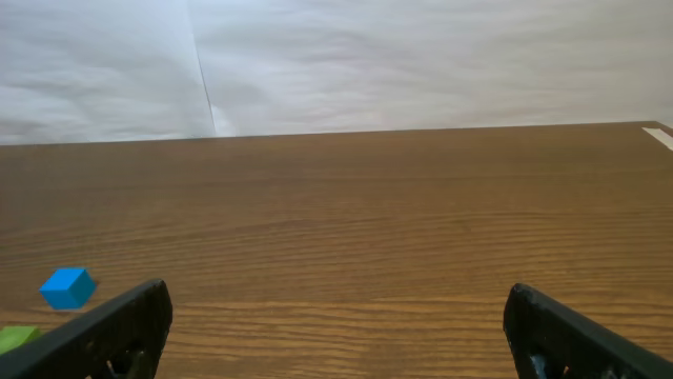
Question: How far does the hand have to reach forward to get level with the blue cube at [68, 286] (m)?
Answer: Approximately 0.153 meters.

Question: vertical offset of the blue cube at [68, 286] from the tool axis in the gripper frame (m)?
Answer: Down by 0.146 meters.

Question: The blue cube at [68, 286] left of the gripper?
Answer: Yes.

